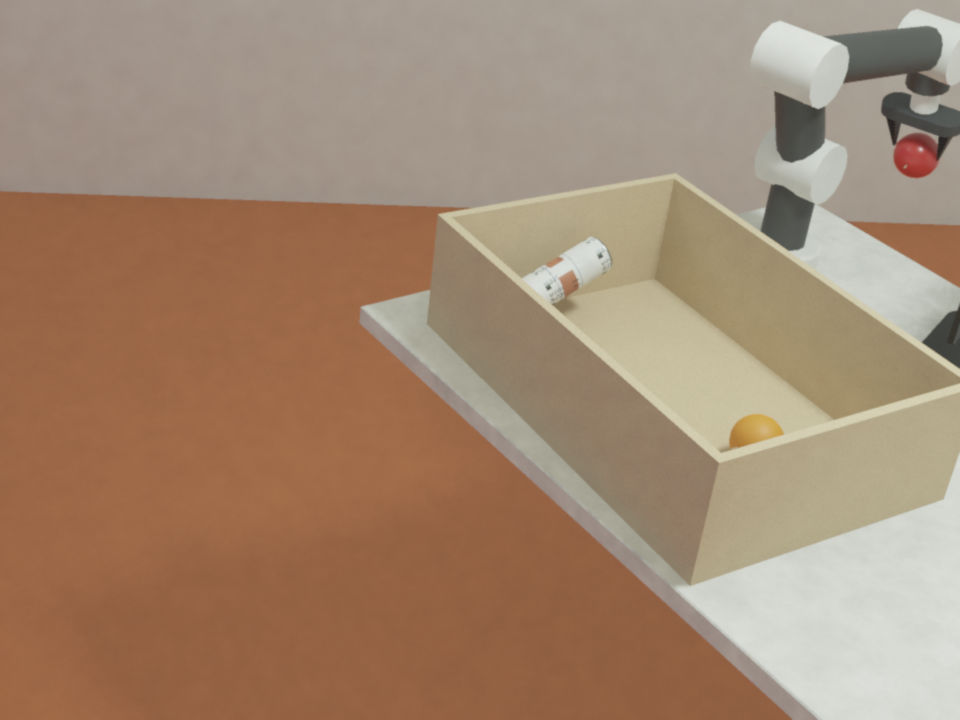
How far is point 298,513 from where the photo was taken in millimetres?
3187

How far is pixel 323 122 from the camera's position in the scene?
14.076 ft

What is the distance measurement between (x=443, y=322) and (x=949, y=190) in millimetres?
3088

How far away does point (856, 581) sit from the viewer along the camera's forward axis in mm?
1710

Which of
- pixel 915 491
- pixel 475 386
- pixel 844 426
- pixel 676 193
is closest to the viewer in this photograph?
pixel 844 426

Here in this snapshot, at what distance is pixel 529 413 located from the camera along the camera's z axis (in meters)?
1.897

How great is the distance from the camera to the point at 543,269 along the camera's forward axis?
2057 mm

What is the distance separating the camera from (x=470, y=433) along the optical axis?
3505 mm

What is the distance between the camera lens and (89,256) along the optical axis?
13.160 ft

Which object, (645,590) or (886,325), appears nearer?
(886,325)

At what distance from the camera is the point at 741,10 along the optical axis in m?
4.278

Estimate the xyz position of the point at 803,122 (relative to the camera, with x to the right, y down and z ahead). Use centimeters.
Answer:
(46.8, -34.3, 217.7)

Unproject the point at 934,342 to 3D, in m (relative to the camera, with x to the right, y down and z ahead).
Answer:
(0.657, -0.025, 2.178)

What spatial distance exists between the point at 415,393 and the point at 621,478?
1904 millimetres

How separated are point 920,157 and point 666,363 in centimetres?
77.6

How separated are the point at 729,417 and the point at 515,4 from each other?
2465 mm

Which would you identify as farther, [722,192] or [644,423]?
[722,192]
